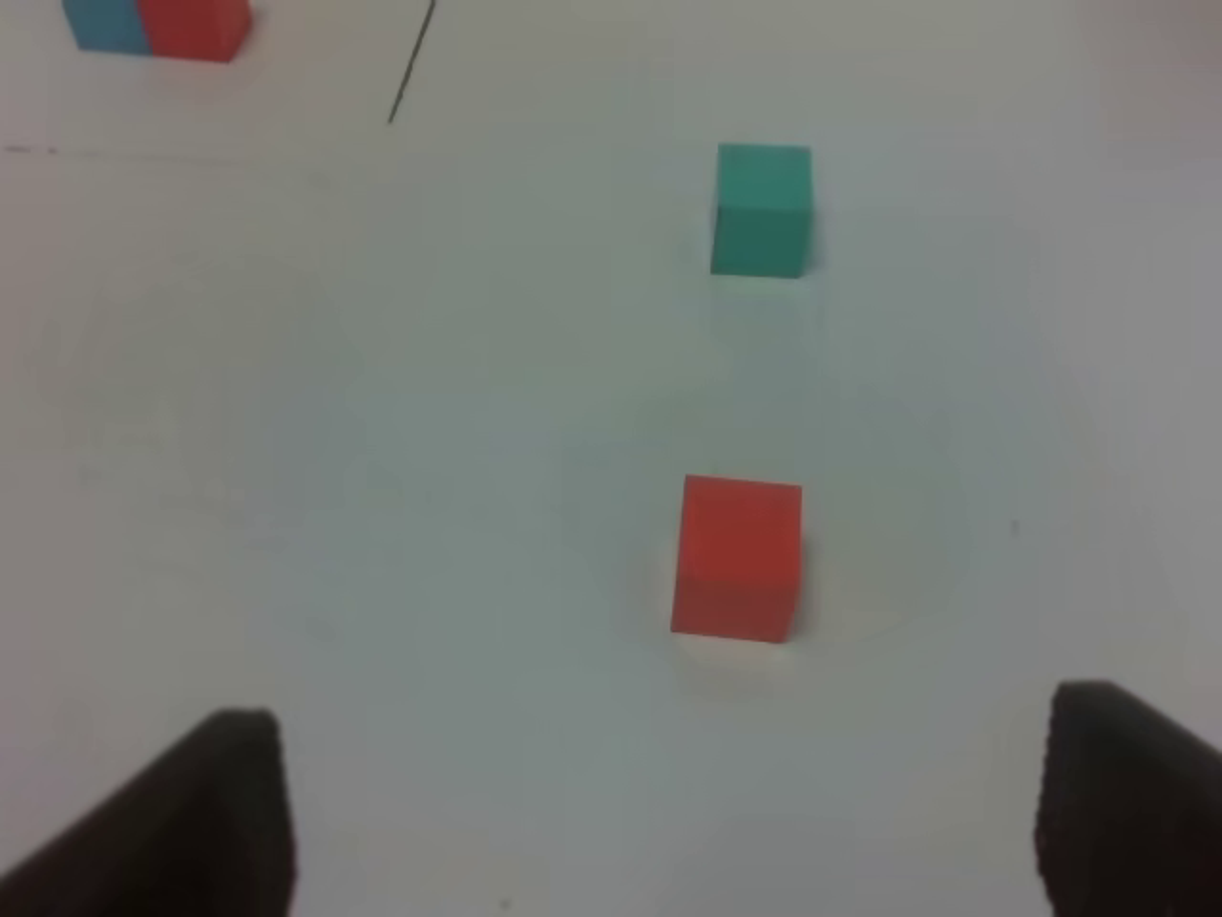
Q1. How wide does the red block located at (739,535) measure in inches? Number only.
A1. 1.6

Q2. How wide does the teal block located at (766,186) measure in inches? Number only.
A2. 1.6

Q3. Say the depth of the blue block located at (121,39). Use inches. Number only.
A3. 23.8

